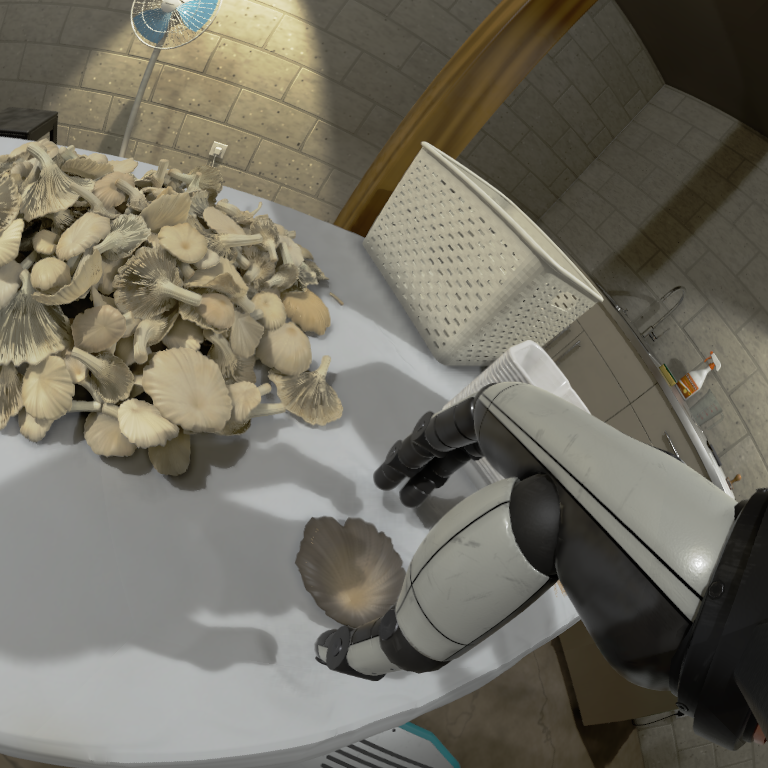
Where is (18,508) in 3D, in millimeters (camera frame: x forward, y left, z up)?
(131, 217, -74)

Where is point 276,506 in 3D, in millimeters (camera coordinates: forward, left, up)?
(243, 76, -87)

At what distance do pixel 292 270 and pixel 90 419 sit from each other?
0.809 ft

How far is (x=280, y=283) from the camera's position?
0.348m

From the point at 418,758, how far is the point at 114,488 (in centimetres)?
84.2

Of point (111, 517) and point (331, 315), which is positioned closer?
point (111, 517)

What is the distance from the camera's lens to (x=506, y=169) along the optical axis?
2.027 metres

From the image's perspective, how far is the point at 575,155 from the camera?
1.968m

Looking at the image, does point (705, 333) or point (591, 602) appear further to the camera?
point (705, 333)

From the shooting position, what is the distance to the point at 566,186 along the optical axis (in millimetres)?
2180

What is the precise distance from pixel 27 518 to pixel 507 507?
0.825ft

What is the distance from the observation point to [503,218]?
1.262ft

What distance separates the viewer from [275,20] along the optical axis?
3.506 feet

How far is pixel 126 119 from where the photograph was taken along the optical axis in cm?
122.0

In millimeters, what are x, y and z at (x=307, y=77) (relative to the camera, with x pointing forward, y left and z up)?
(1367, 386, 1546)

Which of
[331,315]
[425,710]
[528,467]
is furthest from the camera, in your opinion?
[331,315]

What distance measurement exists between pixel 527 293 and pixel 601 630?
1.295 feet

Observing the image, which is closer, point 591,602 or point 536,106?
point 591,602

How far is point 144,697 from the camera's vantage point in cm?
11.5

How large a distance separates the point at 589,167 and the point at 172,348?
114.08 inches

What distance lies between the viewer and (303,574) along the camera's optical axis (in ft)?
0.686

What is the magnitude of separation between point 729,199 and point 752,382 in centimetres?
105.0

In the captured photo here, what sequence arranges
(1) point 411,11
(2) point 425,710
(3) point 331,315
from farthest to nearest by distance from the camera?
(1) point 411,11, (3) point 331,315, (2) point 425,710
